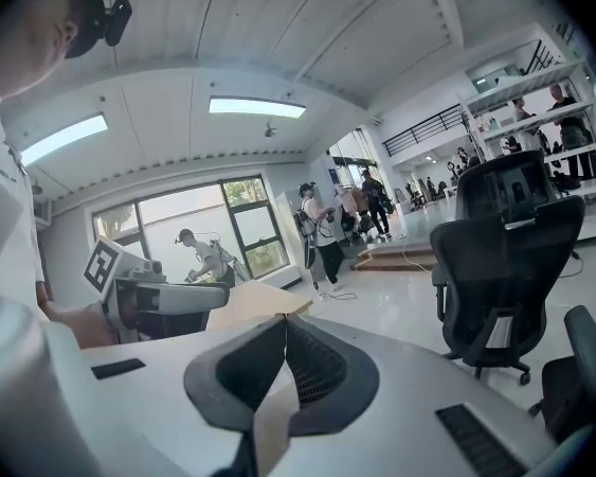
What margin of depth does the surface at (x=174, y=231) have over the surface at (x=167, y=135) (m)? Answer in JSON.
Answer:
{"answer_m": 0.90}
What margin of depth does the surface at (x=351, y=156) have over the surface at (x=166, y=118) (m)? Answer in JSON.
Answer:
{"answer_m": 3.13}
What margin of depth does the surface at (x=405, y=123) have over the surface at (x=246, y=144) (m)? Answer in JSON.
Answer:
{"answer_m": 1.02}
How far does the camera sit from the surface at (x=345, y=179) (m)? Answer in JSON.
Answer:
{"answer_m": 4.54}
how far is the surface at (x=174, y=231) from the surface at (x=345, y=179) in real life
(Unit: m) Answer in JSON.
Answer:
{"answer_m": 4.53}
